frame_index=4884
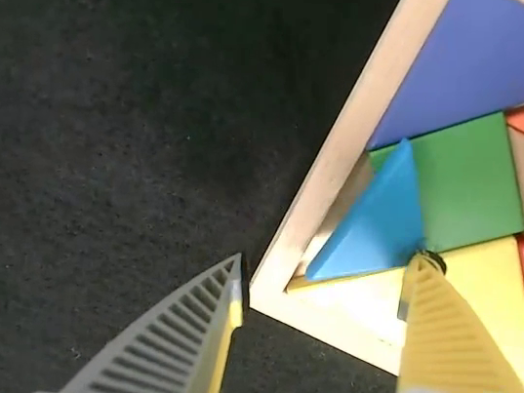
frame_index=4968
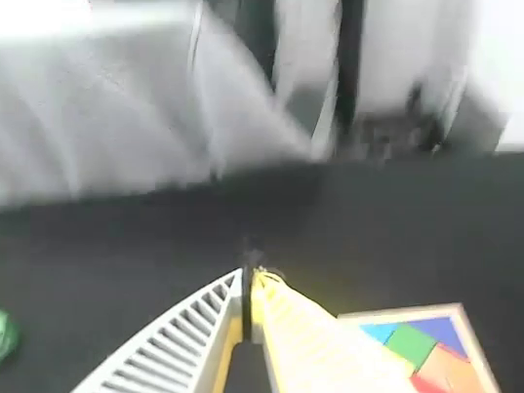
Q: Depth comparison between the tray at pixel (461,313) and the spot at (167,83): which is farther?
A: The spot at (167,83).
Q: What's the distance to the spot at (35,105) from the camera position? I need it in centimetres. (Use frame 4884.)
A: Roughly 12.6cm.
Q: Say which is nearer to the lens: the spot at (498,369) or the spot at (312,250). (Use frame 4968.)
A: The spot at (498,369).
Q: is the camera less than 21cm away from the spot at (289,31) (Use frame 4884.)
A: Yes.
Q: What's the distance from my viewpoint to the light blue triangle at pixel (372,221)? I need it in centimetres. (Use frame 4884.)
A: Roughly 12.0cm.
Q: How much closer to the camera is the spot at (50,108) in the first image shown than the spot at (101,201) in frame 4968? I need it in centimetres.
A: 50.6cm.
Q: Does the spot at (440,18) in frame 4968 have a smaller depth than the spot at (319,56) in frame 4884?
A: No.
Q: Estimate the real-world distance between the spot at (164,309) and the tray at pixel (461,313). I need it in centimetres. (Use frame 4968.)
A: Roughly 30.3cm.
